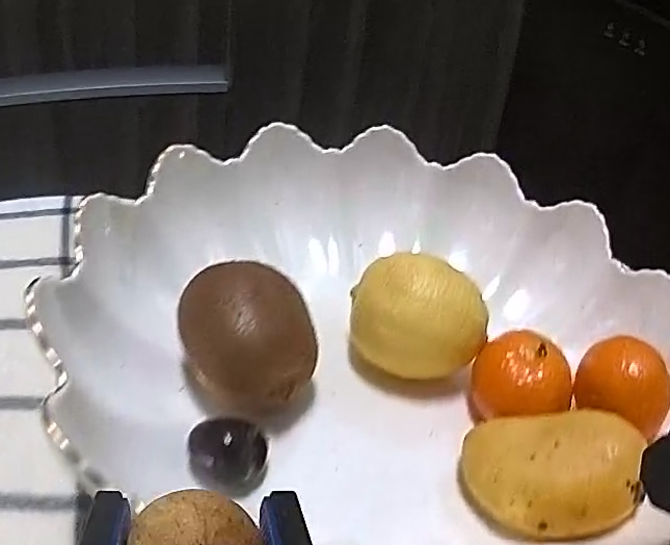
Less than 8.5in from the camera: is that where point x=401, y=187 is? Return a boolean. False
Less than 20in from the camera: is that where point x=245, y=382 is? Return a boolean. True
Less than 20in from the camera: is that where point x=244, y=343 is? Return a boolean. True
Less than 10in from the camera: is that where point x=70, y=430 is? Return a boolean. True
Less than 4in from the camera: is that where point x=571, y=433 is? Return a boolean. False
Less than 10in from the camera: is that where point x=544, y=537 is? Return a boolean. True
